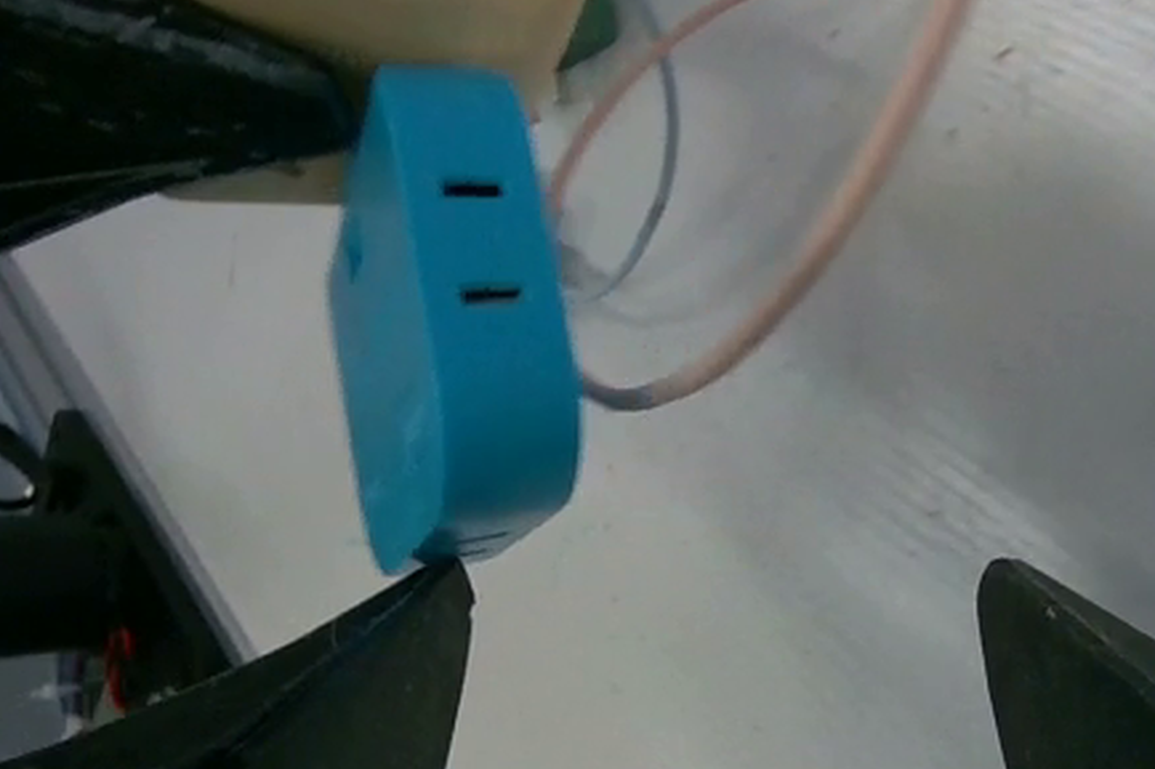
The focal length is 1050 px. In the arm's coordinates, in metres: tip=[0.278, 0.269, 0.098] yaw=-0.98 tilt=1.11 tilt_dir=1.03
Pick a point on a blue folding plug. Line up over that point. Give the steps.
Blue folding plug: pixel (459, 376)
Spot straight below the gripper: (995, 567)
Gap right in the picture ≈ 0.005 m (measured in the arm's xy plane; from this camera angle, the point appears left of the landing spot)
Gap up in the picture ≈ 0.023 m
Picture right, in the arm's axes = (cos(yaw), sin(yaw)) = (cos(-0.98), sin(-0.98)) = (0.557, -0.830)
Picture up, in the arm's axes = (-sin(yaw), cos(yaw)) = (0.830, 0.557)
Move = gap right × picture right + gap up × picture up = 0.005 × (0.557, -0.830) + 0.023 × (0.830, 0.557) = (0.022, 0.009) m
Target = tip + move = (0.278, 0.269) + (0.022, 0.009) = (0.300, 0.278) m
Distance to move = √(0.022² + 0.009²) = 0.024 m
Lined up to begin with (within 0.02 m)? 0.024 ≥ 0.02, so no
